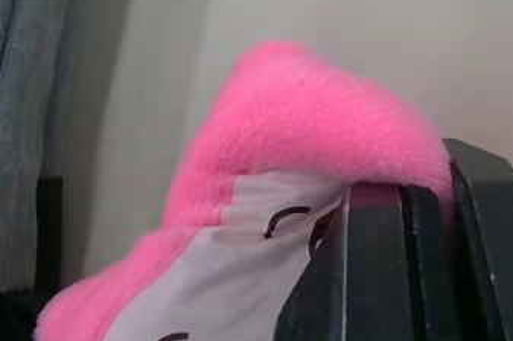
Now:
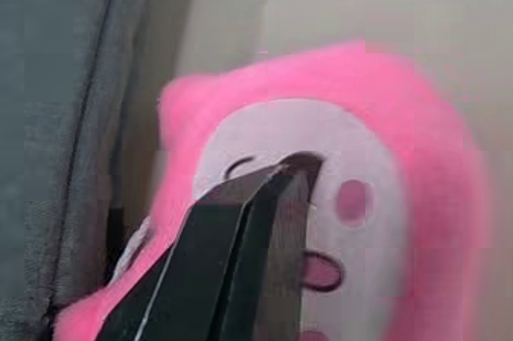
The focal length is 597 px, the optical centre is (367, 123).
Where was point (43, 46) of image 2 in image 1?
out of view
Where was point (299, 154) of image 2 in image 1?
moved
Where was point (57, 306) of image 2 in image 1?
out of view
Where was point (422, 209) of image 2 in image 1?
hidden
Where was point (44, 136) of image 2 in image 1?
out of view
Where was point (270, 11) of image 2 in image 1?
out of view
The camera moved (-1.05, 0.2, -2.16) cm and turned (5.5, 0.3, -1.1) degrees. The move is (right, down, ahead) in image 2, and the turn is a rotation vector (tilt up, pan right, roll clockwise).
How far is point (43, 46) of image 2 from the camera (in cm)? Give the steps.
In image 1: out of view, so can't triangulate
Depth ≈ 16.9 cm
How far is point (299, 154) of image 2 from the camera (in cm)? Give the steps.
In image 1: it moved, so can't triangulate
Depth ≈ 11.3 cm
